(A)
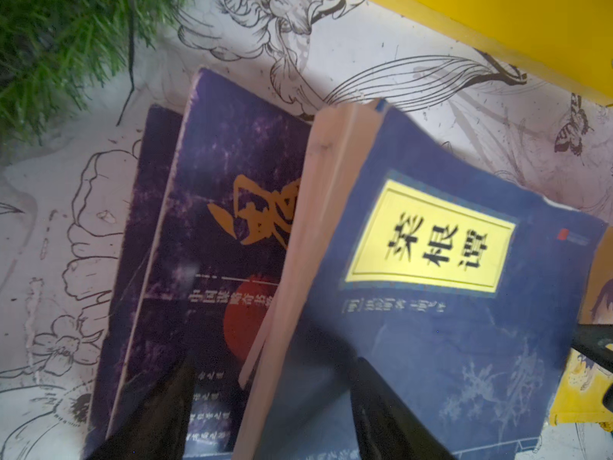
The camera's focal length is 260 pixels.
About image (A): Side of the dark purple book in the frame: left.
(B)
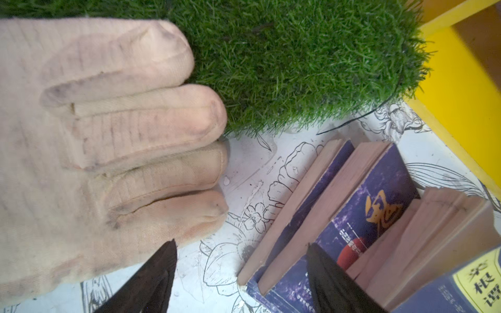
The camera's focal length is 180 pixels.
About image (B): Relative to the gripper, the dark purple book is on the right.
